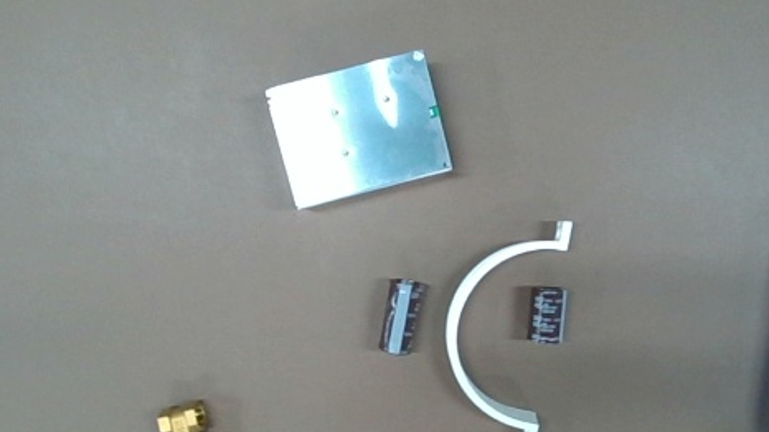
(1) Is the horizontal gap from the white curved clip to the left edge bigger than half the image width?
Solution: Yes
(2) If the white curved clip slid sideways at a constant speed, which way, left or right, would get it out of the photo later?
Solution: Left
